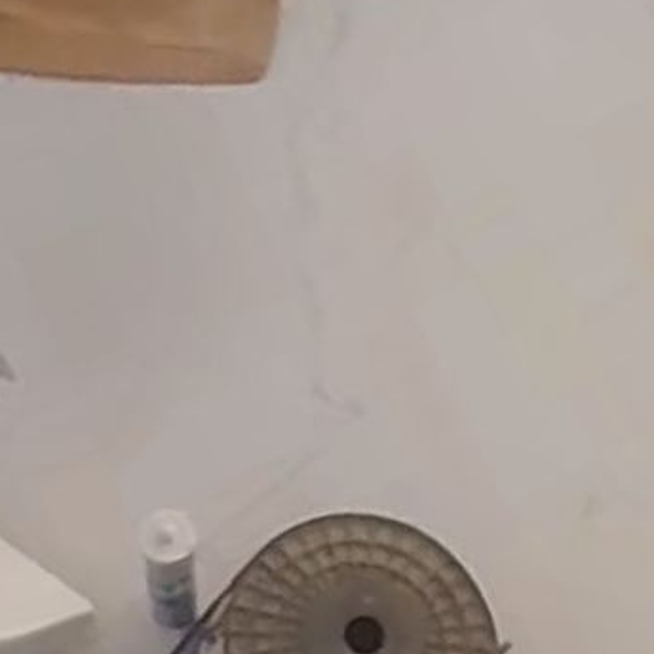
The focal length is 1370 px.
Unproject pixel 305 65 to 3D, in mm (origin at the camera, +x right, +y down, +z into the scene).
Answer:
(-29, -329, 1757)

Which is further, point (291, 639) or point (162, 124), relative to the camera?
point (162, 124)

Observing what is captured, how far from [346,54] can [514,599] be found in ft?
2.330

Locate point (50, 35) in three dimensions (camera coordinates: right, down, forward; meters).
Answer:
(-0.357, -0.375, 1.772)

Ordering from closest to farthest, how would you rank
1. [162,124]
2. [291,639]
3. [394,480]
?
[291,639] < [394,480] < [162,124]

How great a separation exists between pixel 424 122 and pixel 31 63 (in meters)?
0.510

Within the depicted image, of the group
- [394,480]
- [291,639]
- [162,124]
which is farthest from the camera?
[162,124]

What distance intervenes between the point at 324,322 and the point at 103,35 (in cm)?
49.3

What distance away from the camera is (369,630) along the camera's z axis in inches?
48.59

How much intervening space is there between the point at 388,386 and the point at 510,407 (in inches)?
5.63

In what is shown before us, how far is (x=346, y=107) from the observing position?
1772mm

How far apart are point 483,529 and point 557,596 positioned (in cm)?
10.9

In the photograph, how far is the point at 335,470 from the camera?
1.519 meters

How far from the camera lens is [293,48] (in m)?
1.749

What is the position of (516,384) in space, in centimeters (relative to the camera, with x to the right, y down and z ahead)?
(21.8, 6.8, 159.5)

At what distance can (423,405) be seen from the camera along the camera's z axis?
1578 mm

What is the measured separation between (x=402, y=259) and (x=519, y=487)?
1.014ft

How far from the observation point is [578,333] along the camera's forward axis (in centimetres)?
160.6

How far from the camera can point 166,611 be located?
134.2cm

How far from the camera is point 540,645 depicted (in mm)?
1487

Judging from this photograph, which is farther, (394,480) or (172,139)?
(172,139)

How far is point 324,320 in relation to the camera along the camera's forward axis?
1.610 meters
